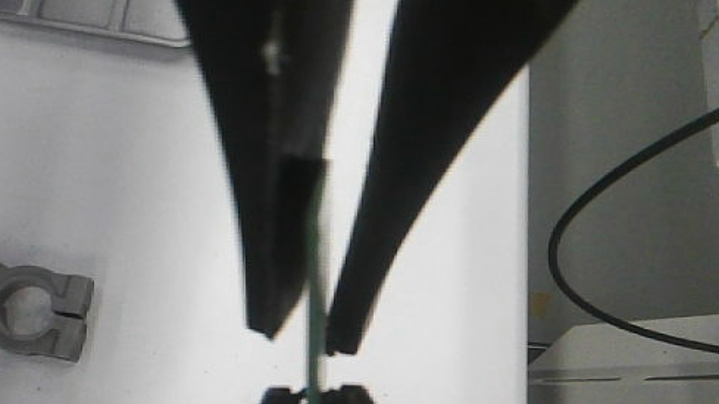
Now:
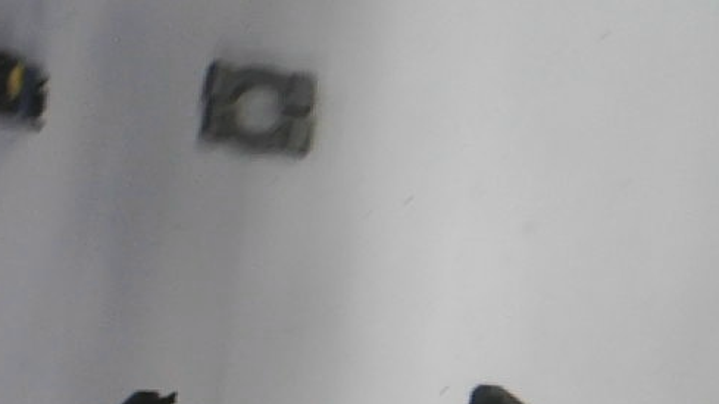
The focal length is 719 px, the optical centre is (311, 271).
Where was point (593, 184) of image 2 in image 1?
hidden
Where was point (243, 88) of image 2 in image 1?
[12, 289]
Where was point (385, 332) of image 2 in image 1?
out of view
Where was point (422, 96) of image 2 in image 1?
[201, 303]
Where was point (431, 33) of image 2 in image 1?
[211, 243]
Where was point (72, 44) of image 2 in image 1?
out of view
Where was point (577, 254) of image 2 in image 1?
out of view
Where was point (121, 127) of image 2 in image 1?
out of view
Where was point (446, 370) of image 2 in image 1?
out of view
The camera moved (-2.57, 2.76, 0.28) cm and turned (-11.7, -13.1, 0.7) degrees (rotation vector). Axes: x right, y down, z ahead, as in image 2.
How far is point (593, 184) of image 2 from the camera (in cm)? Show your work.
In image 1: hidden, so can't triangulate
Depth by eye ~ 32.7 cm
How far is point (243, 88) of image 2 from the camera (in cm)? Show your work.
In image 1: (12, 289)
Lens distortion: small
Corrected for the turn = (12, 289) rotated by (11.7, 13.1, -0.7) degrees = (188, 146)
Disparity in y = 146 - 88 = 58 px
Pixels from centre = 146 - 271 = -125 px
Depth = (focal length * move down - pixels from centre * move ahead) / disparity = (719 * 2.76 - (-125) * 0.28) / 58 = (1984.44 - (-35)) / 58 = 2019.44 / 58 = 34.8 cm
